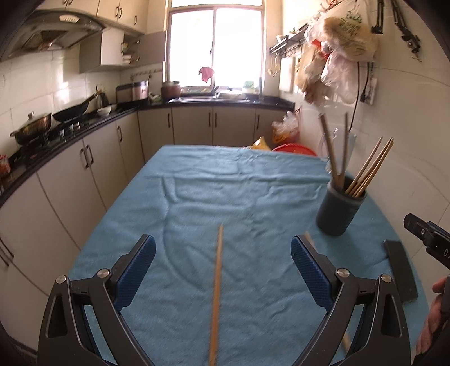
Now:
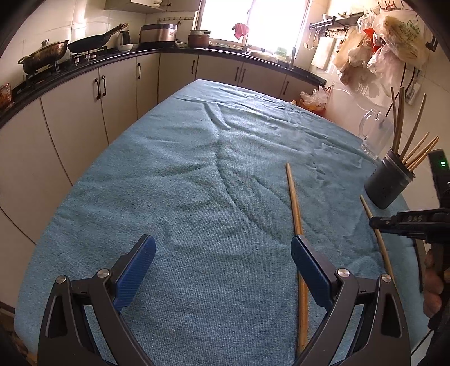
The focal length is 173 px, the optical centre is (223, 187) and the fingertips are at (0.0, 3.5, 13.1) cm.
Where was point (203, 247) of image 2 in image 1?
[149, 295]
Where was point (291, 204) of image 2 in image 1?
[216, 261]
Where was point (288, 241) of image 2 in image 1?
[208, 290]
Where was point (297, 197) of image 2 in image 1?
[222, 254]
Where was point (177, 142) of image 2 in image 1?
[137, 223]
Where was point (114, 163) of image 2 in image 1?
[98, 244]
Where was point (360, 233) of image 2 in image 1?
[295, 272]
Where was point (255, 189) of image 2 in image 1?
[187, 254]
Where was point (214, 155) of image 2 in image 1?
[162, 230]
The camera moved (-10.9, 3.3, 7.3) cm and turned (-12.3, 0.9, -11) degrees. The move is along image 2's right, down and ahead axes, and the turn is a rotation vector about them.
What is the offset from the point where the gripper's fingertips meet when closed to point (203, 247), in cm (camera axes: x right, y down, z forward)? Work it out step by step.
In image 1: (149, 295)
Lens distortion: too large to triangulate
Depth by eye ≈ 13.5 cm
Right of the camera ≈ -1.6 cm
Down from the camera ≈ 4.9 cm
From the fingertips = (right, down, depth) − fingertips = (-1.6, 4.9, 13.5) − (0.0, 3.5, 13.1) = (-1.6, 1.4, 0.4) cm
Between the fingers? maybe
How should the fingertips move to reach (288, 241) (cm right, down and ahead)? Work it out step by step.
In image 1: (208, 290)
Lens distortion: too large to triangulate
Depth by eye ≈ 15.5 cm
Right of the camera ≈ 6.4 cm
Down from the camera ≈ 5.3 cm
From the fingertips = (right, down, depth) − fingertips = (6.4, 5.3, 15.5) − (0.0, 3.5, 13.1) = (6.4, 1.8, 2.4) cm
Between the fingers? no
